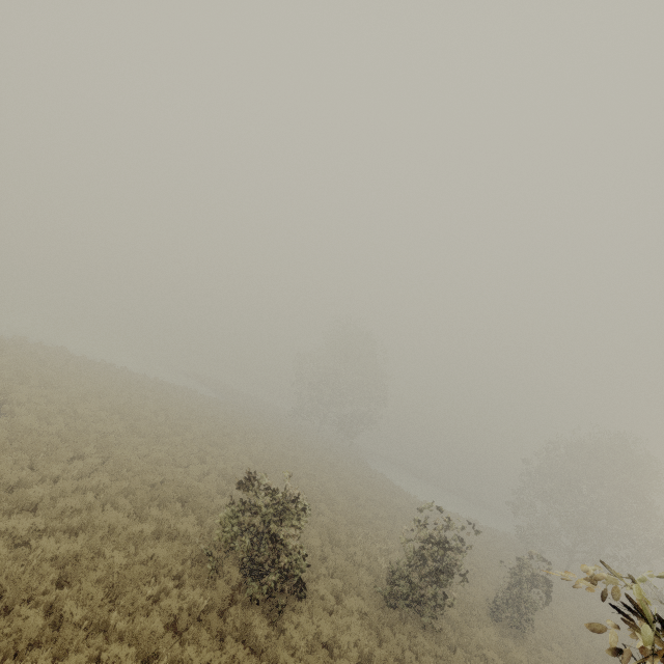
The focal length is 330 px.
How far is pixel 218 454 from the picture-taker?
19562 mm

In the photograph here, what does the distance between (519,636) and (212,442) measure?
1813cm

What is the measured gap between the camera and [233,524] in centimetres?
882

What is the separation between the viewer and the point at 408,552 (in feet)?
35.4

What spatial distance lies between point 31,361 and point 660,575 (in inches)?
1016

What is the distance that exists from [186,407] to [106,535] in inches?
797

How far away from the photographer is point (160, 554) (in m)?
8.57

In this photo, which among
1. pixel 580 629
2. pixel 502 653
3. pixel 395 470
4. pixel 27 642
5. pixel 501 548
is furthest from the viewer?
pixel 395 470

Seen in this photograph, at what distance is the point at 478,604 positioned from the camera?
14.8m

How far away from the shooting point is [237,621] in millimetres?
7805

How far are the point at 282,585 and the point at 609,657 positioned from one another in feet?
65.3

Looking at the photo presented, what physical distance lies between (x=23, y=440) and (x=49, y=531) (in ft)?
14.5

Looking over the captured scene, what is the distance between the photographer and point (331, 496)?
20859 millimetres

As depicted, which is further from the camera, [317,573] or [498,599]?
[498,599]

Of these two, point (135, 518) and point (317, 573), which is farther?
point (317, 573)

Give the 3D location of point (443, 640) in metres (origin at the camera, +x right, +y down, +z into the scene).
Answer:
(3.80, 10.52, 11.32)

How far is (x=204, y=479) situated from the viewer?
1480 cm

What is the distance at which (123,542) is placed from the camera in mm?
8414

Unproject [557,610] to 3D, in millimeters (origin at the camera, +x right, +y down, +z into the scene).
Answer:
(13488, 16650, 19844)

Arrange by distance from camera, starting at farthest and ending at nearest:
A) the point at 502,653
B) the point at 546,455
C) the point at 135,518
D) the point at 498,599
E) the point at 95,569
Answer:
the point at 546,455 > the point at 498,599 > the point at 502,653 > the point at 135,518 > the point at 95,569

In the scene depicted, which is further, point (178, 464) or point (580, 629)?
point (580, 629)
